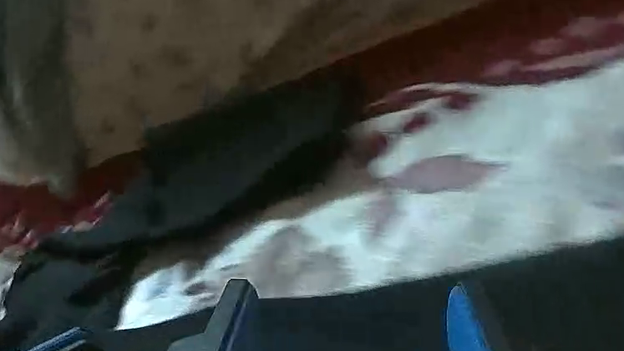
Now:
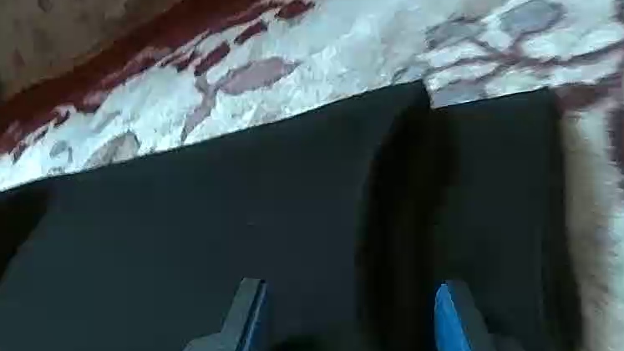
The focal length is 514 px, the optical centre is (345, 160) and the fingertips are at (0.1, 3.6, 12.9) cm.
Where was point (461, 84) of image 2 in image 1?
out of view
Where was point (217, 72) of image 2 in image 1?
[389, 164]
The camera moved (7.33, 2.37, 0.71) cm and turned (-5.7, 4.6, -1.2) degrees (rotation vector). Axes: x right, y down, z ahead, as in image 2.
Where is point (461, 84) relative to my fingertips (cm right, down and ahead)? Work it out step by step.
Match in image 1: out of view, so can't triangulate
Depth: about 17.6 cm
Right of the camera: about 4.1 cm
Down from the camera: about -2.7 cm
Offset = (right, down, depth) - fingertips = (4.1, -2.7, 17.6) - (0.1, 3.6, 12.9) = (4.0, -6.3, 4.7) cm
Would closing now pinch that exact spot? no
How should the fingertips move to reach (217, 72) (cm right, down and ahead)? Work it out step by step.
Match in image 1: (389, 164)
Lens distortion: small
Corrected for the turn = (389, 164) rotated by (5.7, -4.6, 1.2) degrees = (348, 113)
Disparity in x = 348 - 217 = 131 px
Pixels from centre = 348 - 345 = 3 px
Depth = (focal length * move right - pixels from centre * move ahead) / disparity = (514 * 7.33 - 3 * 0.71) / 131 = (3767.62 - 2.13) / 131 = 3765.49 / 131 = 28.7 cm
Right of the camera: about -7.4 cm
Down from the camera: about -5.1 cm
Offset = (right, down, depth) - fingertips = (-7.4, -5.1, 28.7) - (0.1, 3.6, 12.9) = (-7.5, -8.7, 15.8) cm
Would closing now pinch that exact spot? no
